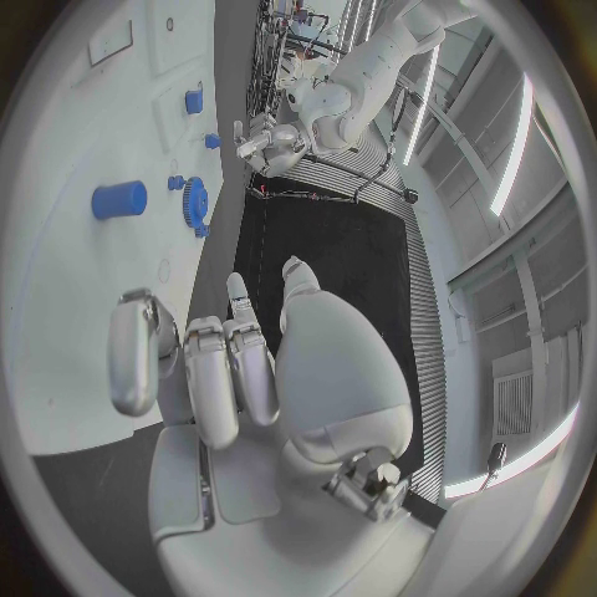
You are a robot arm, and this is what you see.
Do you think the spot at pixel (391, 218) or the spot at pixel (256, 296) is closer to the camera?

When the spot at pixel (391, 218) and the spot at pixel (256, 296) are compared by distance to the camera, the closer is the spot at pixel (256, 296).

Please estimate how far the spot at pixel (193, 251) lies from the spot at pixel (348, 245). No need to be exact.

The spot at pixel (348, 245) lies at a distance from the spot at pixel (193, 251) of about 1.3 metres.

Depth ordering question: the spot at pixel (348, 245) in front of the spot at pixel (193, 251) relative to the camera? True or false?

false

